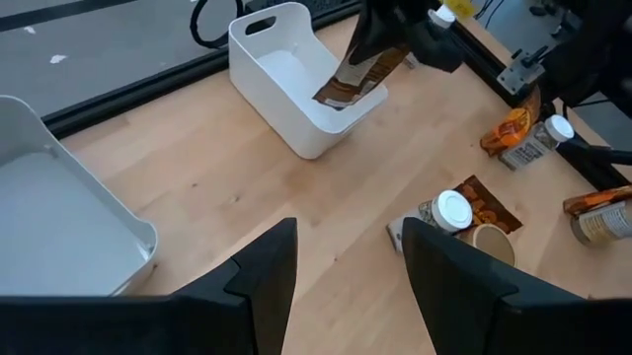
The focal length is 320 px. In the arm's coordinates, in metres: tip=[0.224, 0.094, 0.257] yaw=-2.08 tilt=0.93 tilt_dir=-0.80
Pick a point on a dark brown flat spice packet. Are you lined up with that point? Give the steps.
Dark brown flat spice packet: pixel (357, 76)
Spot straight below the gripper: (236, 321)
Error right in the image ≈ 0.094 m
Error up in the image ≈ 0.265 m
Image right, in the arm's axes = (cos(yaw), sin(yaw)) = (cos(-2.08), sin(-2.08)) = (-0.487, -0.873)
Image up, in the arm's axes = (-sin(yaw), cos(yaw)) = (0.873, -0.487)
Move = error right × image right + error up × image up = 0.094 × (-0.487, -0.873) + 0.265 × (0.873, -0.487) = (0.186, -0.211) m
New position = tip + move = (0.224, 0.094) + (0.186, -0.211) = (0.410, -0.117) m
Distance to move = √(0.186² + (-0.211)²) = 0.281 m
Lined up (within 0.02 m)? 0.281 ≥ 0.02, so no
